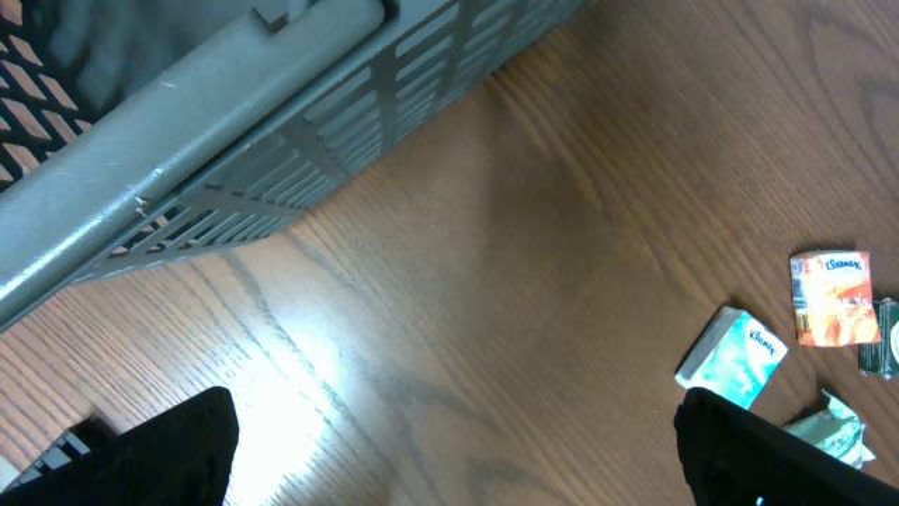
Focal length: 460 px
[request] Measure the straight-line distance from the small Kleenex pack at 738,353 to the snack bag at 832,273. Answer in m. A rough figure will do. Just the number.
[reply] 0.10
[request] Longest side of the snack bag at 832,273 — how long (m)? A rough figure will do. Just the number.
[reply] 0.07
